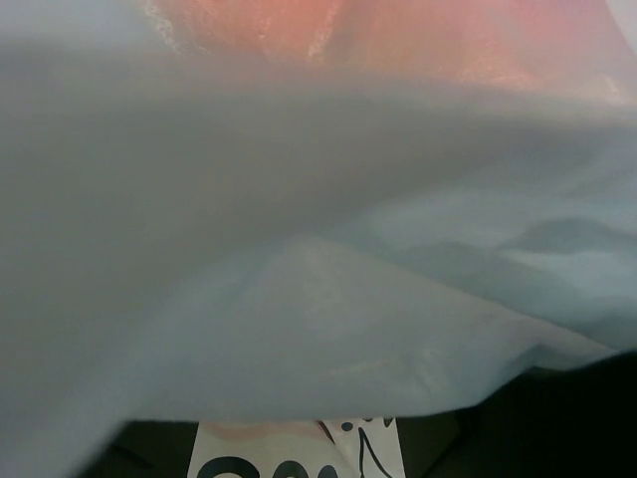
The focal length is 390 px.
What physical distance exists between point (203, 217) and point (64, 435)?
0.120 metres

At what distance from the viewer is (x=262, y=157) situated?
0.175 m

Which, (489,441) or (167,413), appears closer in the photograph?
(489,441)

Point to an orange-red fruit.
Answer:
[398, 30]

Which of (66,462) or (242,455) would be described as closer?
(66,462)

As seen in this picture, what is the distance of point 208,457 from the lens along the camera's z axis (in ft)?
0.603

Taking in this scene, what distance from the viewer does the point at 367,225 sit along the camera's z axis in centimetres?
18.5

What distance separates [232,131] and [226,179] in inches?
0.83

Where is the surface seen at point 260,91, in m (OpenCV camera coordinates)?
(-0.024, -0.068, 0.171)

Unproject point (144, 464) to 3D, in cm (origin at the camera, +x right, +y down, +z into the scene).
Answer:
(-3.7, 4.8, 8.4)

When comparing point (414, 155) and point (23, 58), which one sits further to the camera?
point (414, 155)

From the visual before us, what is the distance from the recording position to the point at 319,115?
17.8 centimetres

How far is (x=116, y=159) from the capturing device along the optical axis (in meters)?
0.160

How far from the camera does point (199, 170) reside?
170mm

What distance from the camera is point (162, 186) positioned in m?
0.167

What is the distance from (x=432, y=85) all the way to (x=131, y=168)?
5.69 inches

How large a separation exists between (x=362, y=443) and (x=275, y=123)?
0.168 meters

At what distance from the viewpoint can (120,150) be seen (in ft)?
0.525
